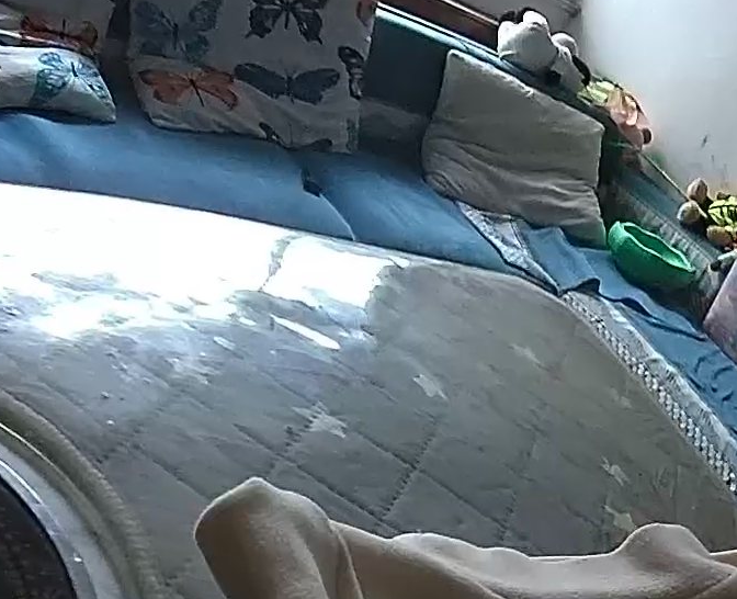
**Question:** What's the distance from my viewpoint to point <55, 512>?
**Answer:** 0.287 metres or so.

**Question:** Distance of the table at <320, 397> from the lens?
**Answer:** Close to 0.430 metres.

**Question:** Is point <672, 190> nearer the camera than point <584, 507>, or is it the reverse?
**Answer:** Point <584, 507> is closer to the camera.

